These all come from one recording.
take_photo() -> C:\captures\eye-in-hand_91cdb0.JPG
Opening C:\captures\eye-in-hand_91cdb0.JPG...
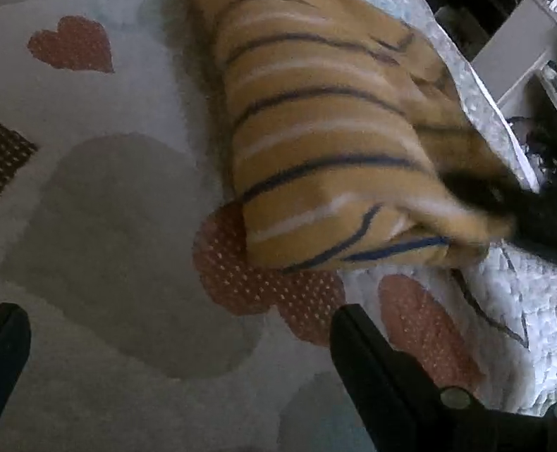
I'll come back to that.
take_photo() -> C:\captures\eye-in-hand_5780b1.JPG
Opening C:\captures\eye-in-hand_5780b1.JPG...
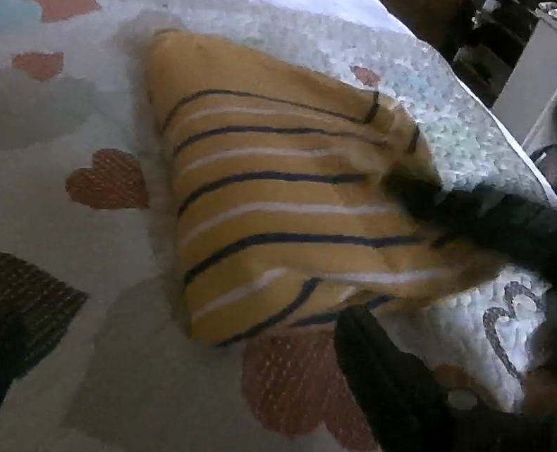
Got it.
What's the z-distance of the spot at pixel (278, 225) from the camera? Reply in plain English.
Estimated at 0.219 metres.

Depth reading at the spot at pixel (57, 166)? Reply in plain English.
Looks like 0.265 metres.

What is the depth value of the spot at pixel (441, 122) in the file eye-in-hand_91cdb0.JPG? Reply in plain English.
Close to 0.278 metres.

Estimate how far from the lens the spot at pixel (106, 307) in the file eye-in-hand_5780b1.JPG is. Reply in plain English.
It's roughly 0.212 metres from the lens.

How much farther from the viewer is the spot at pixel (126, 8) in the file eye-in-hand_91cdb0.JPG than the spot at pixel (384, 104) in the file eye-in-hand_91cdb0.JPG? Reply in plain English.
Around 0.046 metres, I think.

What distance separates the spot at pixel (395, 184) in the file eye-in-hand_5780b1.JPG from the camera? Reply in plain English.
It's roughly 0.276 metres from the lens.

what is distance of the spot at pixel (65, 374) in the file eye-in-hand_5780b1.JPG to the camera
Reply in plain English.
It's about 0.179 metres away.

